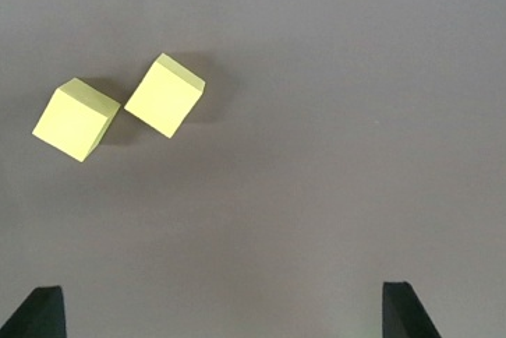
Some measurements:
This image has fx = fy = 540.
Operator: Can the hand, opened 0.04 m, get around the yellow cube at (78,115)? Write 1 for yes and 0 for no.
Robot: 0
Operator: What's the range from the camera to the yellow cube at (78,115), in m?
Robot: 0.579 m
